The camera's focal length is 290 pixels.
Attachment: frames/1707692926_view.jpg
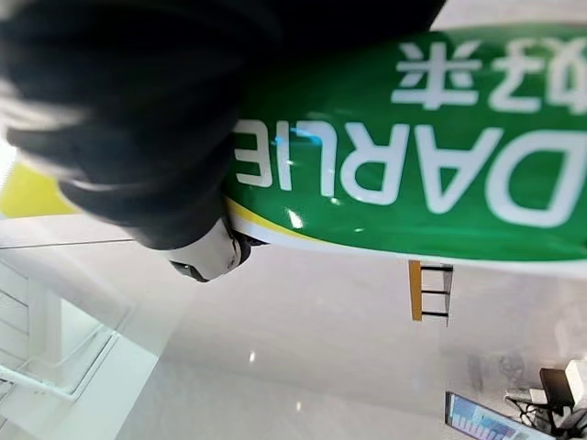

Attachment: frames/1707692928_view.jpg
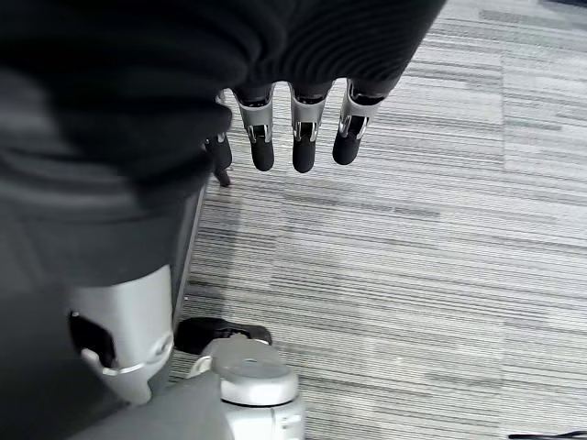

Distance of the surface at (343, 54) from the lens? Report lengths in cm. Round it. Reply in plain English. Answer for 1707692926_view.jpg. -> I'd estimate 8 cm.
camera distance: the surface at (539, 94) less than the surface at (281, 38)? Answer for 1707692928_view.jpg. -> No
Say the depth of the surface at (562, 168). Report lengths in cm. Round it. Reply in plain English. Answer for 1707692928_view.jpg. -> 59 cm, roughly.
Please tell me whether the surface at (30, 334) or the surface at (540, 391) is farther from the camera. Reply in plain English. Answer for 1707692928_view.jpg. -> That's the surface at (540, 391).
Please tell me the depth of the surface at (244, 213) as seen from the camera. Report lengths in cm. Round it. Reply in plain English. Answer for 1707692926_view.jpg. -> Estimated at 9 cm.
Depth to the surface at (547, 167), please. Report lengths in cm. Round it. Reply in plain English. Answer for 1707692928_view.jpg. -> About 59 cm from the camera.
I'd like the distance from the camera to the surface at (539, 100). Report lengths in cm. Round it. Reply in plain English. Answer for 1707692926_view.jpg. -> Around 8 cm.
